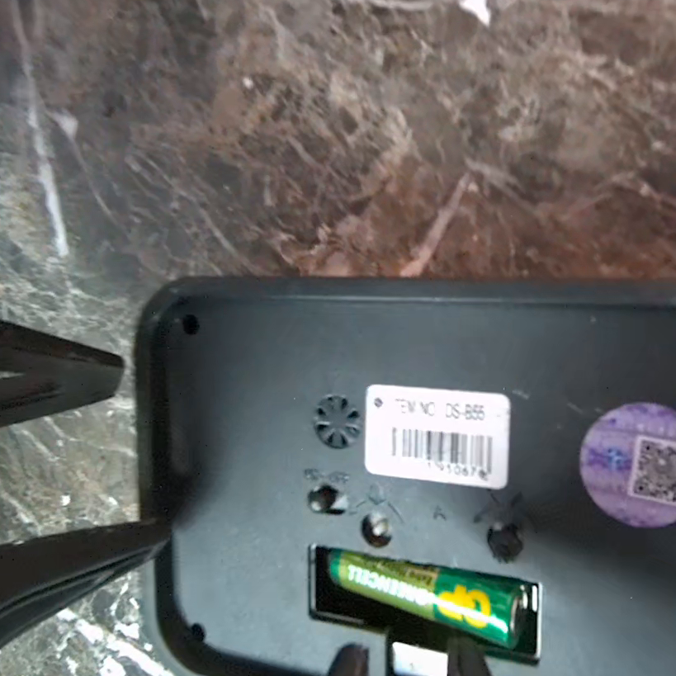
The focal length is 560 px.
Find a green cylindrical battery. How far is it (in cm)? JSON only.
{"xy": [471, 600], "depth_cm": 11.4}
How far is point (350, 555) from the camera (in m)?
0.121
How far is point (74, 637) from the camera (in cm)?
21.1
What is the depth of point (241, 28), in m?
0.167
